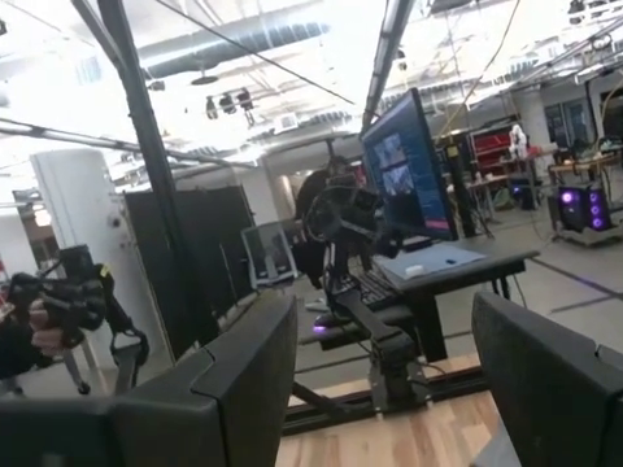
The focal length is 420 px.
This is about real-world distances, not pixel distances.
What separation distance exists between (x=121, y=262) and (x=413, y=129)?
365.5 cm

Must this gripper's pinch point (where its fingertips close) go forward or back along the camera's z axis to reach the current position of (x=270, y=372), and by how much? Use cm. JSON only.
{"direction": "back", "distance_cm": 2.6}

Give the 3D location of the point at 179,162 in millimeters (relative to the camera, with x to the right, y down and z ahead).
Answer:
(-1455, -788, 4835)

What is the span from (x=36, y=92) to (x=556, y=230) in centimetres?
552.2

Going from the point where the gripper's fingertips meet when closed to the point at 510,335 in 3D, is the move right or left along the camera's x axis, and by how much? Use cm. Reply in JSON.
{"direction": "right", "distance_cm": 2.0}

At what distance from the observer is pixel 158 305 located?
371.2 cm

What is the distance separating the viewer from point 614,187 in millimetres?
4713

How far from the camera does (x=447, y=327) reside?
3.375 metres

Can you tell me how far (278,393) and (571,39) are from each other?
19.523 ft

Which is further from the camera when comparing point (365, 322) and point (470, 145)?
point (470, 145)

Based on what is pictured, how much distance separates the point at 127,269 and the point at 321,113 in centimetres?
261.2

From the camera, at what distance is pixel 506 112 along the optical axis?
502.5cm

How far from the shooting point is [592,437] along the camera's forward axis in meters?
0.058

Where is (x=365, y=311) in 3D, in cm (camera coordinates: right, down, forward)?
(12.9, 18.6, 99.1)

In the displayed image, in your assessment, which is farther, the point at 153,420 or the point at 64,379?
the point at 64,379

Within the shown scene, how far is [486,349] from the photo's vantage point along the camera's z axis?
0.305ft

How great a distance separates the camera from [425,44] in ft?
15.008

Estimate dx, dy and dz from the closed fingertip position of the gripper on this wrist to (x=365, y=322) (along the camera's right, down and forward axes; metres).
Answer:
(0.104, 0.183, 0.843)

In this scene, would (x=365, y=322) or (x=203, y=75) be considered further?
(x=203, y=75)

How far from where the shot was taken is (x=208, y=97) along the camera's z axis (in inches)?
187.11

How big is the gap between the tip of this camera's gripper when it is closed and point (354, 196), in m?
0.727

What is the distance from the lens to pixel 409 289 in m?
1.268

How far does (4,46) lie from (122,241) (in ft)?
5.879

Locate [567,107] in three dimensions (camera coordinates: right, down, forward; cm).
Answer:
(314.3, -155.4, 490.9)

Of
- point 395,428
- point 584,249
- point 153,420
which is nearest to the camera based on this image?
point 153,420

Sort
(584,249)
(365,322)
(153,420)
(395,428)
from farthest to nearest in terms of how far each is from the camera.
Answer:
1. (584,249)
2. (365,322)
3. (395,428)
4. (153,420)

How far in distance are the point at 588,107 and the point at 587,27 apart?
0.897 metres
